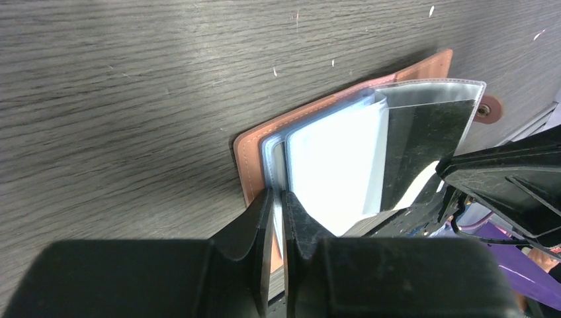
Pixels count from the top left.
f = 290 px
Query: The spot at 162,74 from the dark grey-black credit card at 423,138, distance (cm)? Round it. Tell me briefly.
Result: Around 15 centimetres, point to point.
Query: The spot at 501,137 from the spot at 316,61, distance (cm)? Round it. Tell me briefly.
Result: Around 42 centimetres, point to point.
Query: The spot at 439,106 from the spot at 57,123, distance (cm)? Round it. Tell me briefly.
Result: Around 17 centimetres, point to point.
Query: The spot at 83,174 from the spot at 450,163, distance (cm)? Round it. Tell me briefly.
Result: Around 20 centimetres, point to point.
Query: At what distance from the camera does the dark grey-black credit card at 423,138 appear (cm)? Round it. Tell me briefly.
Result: 17 centimetres from the camera.
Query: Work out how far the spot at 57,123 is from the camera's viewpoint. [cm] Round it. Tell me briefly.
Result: Roughly 8 centimetres from the viewpoint.
